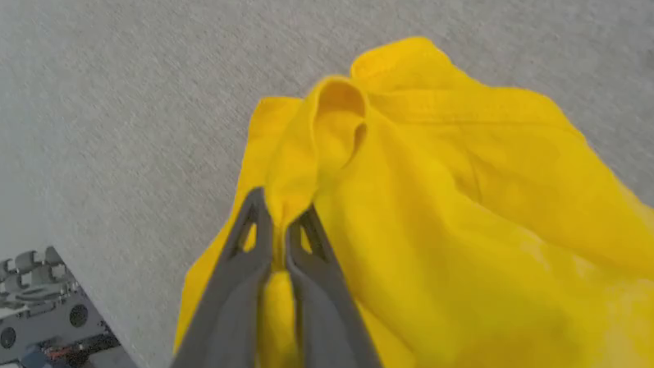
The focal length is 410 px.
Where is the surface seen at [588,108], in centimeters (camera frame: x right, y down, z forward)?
(8.9, -2.6, 15.3)

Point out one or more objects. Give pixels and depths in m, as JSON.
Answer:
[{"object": "garment", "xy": [475, 219], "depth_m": 0.126}]

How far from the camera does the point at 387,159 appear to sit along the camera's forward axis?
5.32 inches

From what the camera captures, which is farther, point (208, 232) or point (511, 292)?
point (208, 232)

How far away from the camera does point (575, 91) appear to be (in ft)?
0.506

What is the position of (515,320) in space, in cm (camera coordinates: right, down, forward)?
(4.8, 3.5, 11.5)

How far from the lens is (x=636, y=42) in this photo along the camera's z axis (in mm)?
154

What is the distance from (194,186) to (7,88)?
0.505 feet

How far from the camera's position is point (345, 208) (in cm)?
12.8

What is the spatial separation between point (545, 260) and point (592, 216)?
0.026 meters

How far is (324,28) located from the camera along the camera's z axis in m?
0.177

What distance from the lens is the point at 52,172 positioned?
19.9 cm

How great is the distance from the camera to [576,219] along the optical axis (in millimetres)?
137

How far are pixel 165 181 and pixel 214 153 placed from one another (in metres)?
0.029

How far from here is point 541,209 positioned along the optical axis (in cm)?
14.1

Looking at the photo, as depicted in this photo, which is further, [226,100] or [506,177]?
[226,100]

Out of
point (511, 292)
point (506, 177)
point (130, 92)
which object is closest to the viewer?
point (511, 292)
